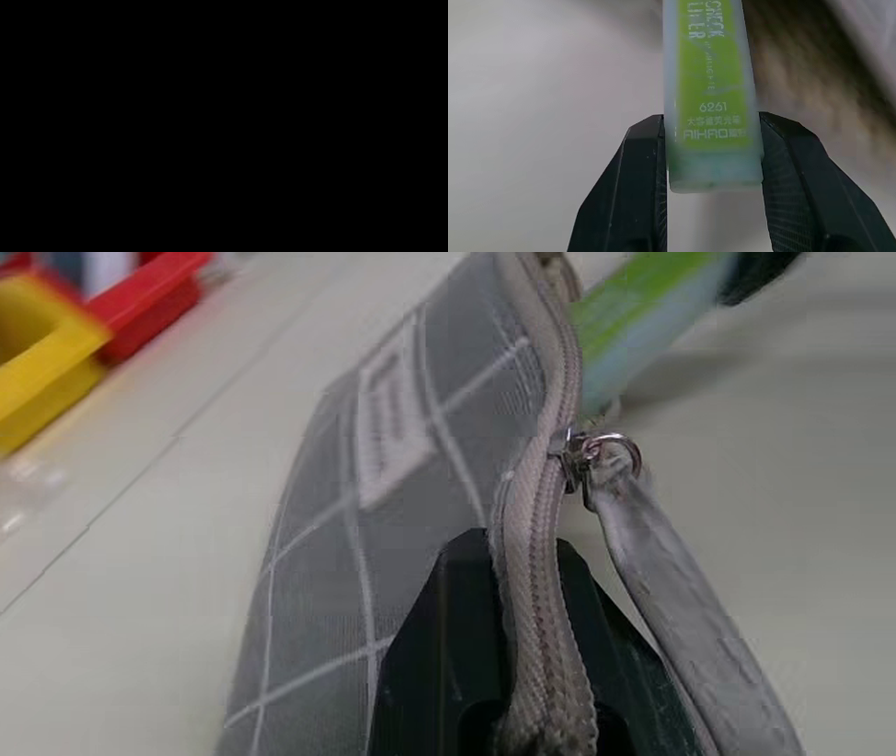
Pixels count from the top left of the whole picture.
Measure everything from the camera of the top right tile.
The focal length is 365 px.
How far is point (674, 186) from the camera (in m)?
0.086
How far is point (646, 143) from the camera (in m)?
0.076
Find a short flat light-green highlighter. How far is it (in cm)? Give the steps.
Pixel: (705, 61)
Edges: (664, 54), (749, 51)
Apparent span = √((749 - 664)² + (54 - 51)²) = 85 px
Real span ≈ 2.2 cm
Distance = focal length · real span / apparent span = 365 · 2.2 / 85 = 9.4 cm
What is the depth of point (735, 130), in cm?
8.5
